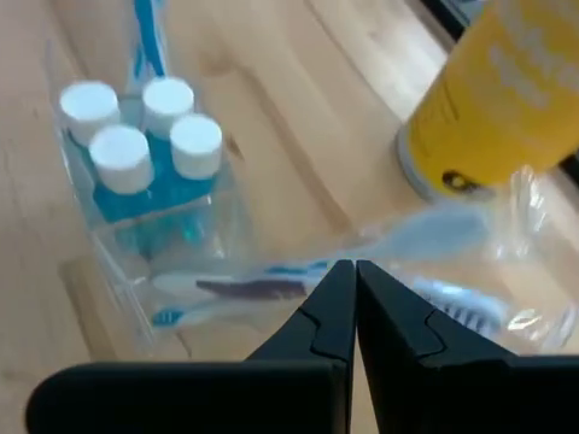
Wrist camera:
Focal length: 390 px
Depth-wise, pixel [401, 286] or the yellow jar at pixel [544, 89]: which comes first? Answer in a sentence.
Answer: Depth-wise, of pixel [401, 286] and the yellow jar at pixel [544, 89], the nearer is pixel [401, 286].
How much distance separates the camera from pixel [398, 299], in inches? Round it. Answer in a sentence.
Answer: Along the camera's viewing axis, pixel [398, 299] is 3 inches out.
I'd like the distance from the camera to pixel [291, 36]. I need it in inches. Round it. Answer in a sentence.
Answer: In camera coordinates, pixel [291, 36] has a depth of 14 inches.
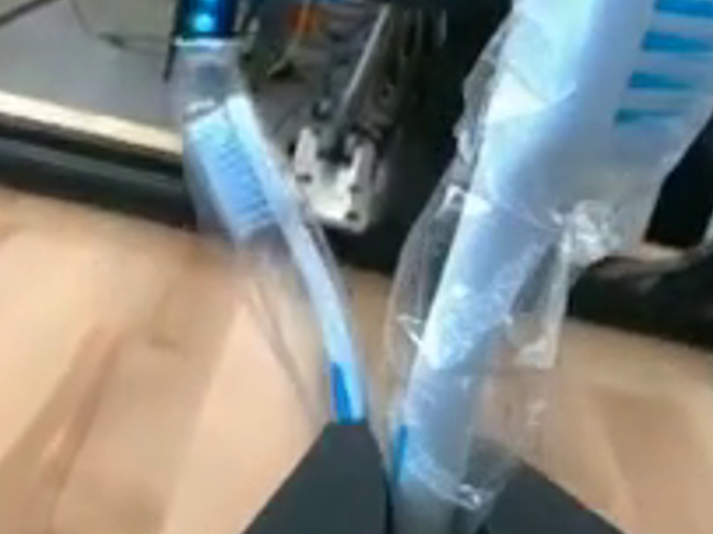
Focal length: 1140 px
Depth-wise, pixel [711, 402] or the wrapped toothbrush at pixel [598, 96]: which comes first? Answer in a sentence.
Answer: Depth-wise, of pixel [711, 402] and the wrapped toothbrush at pixel [598, 96], the nearer is the wrapped toothbrush at pixel [598, 96].
How much distance separates the camera from pixel [110, 472], in inches? Round it. Answer in a sentence.
Answer: Along the camera's viewing axis, pixel [110, 472] is 16 inches out.
I'd like the distance from the camera to pixel [166, 433]. I need it in inches. Round it. Answer in a sentence.
Answer: In camera coordinates, pixel [166, 433] has a depth of 17 inches.
